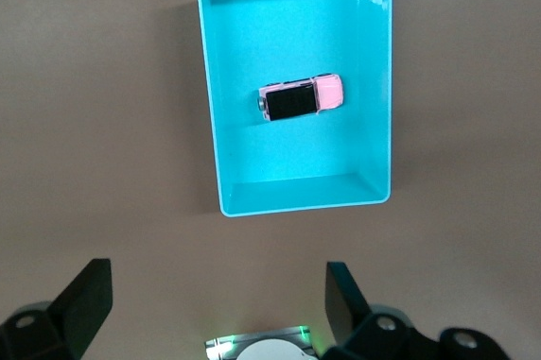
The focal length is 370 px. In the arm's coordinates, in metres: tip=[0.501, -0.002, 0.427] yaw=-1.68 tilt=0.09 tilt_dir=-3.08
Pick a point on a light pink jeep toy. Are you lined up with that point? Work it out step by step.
Light pink jeep toy: pixel (299, 97)
Going straight down, the gripper lands at: (232, 117)
Error right in the image ≈ 0.099 m
Error up in the image ≈ 0.035 m
Image right, in the arm's axes = (cos(yaw), sin(yaw)) = (cos(-1.68), sin(-1.68)) = (-0.109, -0.994)
Image up, in the arm's axes = (-sin(yaw), cos(yaw)) = (0.994, -0.109)
Move = error right × image right + error up × image up = 0.099 × (-0.109, -0.994) + 0.035 × (0.994, -0.109) = (0.024, -0.102) m
Goal = tip + move = (0.501, -0.002) + (0.024, -0.102) = (0.525, -0.104) m
Length of the move = √(0.024² + (-0.102)²) = 0.105 m
Lined up (within 0.02 m)? 0.105 ≥ 0.02, so no
